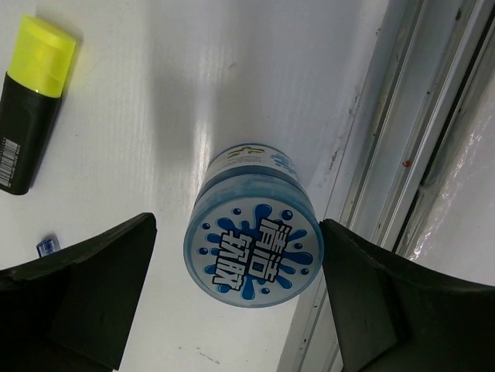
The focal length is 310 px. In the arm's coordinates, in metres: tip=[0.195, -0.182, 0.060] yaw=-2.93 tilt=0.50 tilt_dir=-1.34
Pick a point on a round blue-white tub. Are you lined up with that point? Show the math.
Round blue-white tub: pixel (254, 248)
Spot straight below the gripper: (235, 222)
Gap right in the picture ≈ 0.010 m
Gap up in the picture ≈ -0.003 m
Picture right, in the arm's axes = (cos(yaw), sin(yaw)) = (cos(-2.93), sin(-2.93)) = (-0.978, -0.210)
Picture up, in the arm's axes = (-sin(yaw), cos(yaw)) = (0.210, -0.978)
Move = gap right × picture right + gap up × picture up = 0.010 × (-0.978, -0.210) + (-0.003) × (0.210, -0.978) = (-0.010, 0.001) m
New position = tip + move = (0.195, -0.182) + (-0.010, 0.001) = (0.185, -0.181) m
Distance to move = √((-0.010)² + 0.001²) = 0.010 m
Lined up (within 0.02 m)? 0.010 < 0.02, so yes
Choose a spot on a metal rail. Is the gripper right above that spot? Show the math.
Metal rail: pixel (402, 155)
Spot straight below the gripper: (235, 222)
Gap right in the picture ≈ 0.106 m
Gap up in the picture ≈ 0.018 m
Picture right, in the arm's axes = (cos(yaw), sin(yaw)) = (cos(-2.93), sin(-2.93)) = (-0.978, -0.210)
Picture up, in the arm's axes = (-sin(yaw), cos(yaw)) = (0.210, -0.978)
Move = gap right × picture right + gap up × picture up = 0.106 × (-0.978, -0.210) + 0.018 × (0.210, -0.978) = (-0.100, -0.040) m
New position = tip + move = (0.195, -0.182) + (-0.100, -0.040) = (0.095, -0.222) m
Distance to move = √((-0.100)² + (-0.040)²) = 0.108 m
Lined up (within 0.02 m)? 0.108 ≥ 0.02, so no
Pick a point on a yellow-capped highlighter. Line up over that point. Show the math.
Yellow-capped highlighter: pixel (31, 139)
Spot straight below the gripper: (235, 222)
Gap right in the picture ≈ -0.120 m
Gap up in the picture ≈ 0.033 m
Picture right, in the arm's axes = (cos(yaw), sin(yaw)) = (cos(-2.93), sin(-2.93)) = (-0.978, -0.210)
Picture up, in the arm's axes = (-sin(yaw), cos(yaw)) = (0.210, -0.978)
Move = gap right × picture right + gap up × picture up = -0.120 × (-0.978, -0.210) + 0.033 × (0.210, -0.978) = (0.124, -0.007) m
New position = tip + move = (0.195, -0.182) + (0.124, -0.007) = (0.319, -0.189) m
Distance to move = √(0.124² + (-0.007)²) = 0.124 m
Lined up before the move (within 0.02 m)? 0.124 ≥ 0.02, so no
